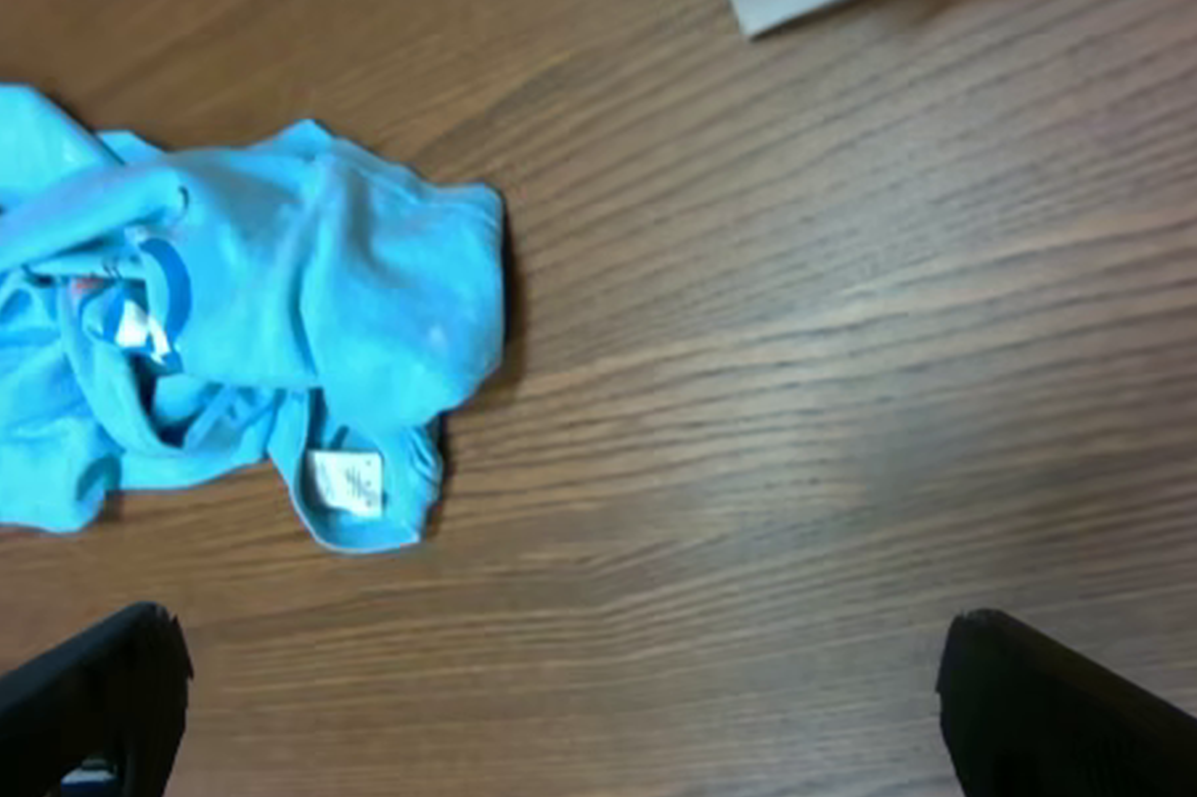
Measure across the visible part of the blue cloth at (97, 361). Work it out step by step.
Physical size ≈ 19.5 cm
Edges: (75, 527), (128, 136)
Apparent size = √((128 − 75)² + (527 − 136)²) = 395 px
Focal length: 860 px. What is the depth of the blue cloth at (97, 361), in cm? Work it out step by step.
Distance = focal length × physical size ÷ apparent size = 860 × 19.5 ÷ 395 = 42.5 cm
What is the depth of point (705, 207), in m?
0.32
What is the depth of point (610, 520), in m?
0.33
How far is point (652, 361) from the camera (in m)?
0.33
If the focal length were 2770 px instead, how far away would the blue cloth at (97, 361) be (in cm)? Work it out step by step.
Distance = focal length × physical size ÷ apparent size = 2770 × 19.5 ÷ 395 = 136.7 cm
